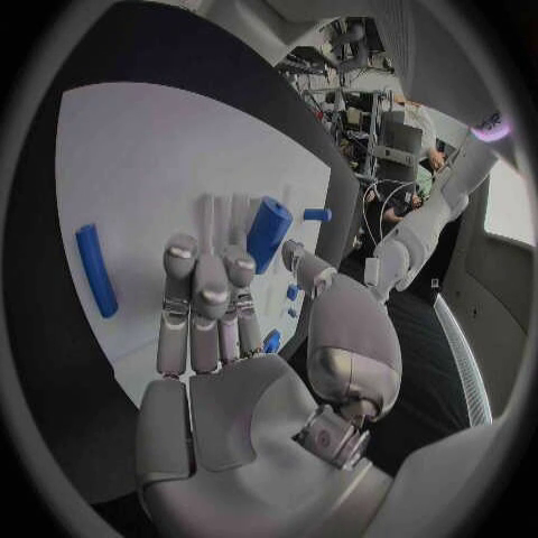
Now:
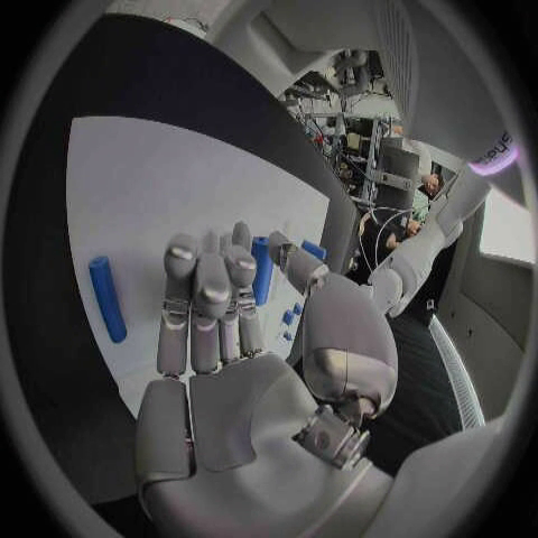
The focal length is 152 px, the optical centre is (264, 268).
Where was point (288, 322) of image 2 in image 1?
[292, 297]
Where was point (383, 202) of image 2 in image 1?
[386, 177]
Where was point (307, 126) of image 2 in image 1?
[305, 102]
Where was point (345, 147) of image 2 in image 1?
[345, 123]
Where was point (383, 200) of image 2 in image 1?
[386, 175]
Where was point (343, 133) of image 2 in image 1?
[343, 109]
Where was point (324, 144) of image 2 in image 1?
[324, 120]
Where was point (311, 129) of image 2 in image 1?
[309, 105]
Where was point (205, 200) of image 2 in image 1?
[200, 164]
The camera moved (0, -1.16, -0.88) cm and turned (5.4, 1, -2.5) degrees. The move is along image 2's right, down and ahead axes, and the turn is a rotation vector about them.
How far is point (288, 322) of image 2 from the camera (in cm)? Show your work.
Same point in image 1: (292, 297)
Lens distortion: too large to triangulate
Estimated depth: about 29.7 cm
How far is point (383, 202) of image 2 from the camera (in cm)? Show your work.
Same point in image 1: (386, 177)
Lens distortion: too large to triangulate
Estimated depth: about 95.2 cm
